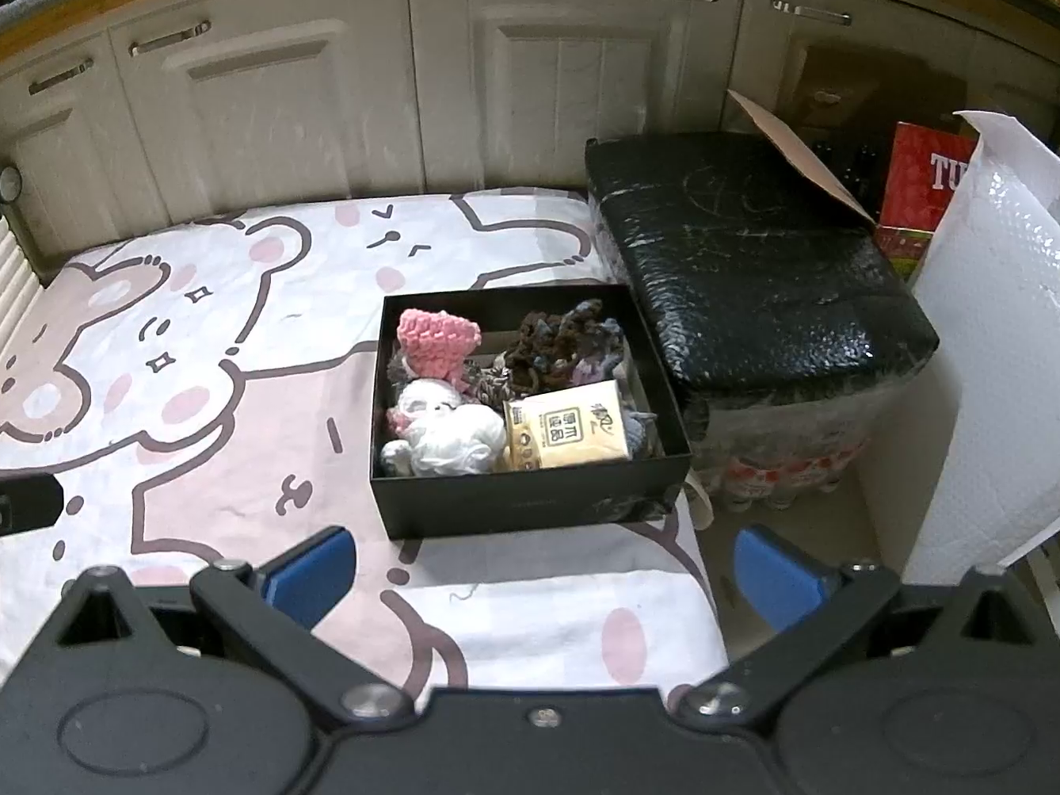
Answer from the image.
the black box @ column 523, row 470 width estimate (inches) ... 8.0
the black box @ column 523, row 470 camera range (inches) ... 13.5
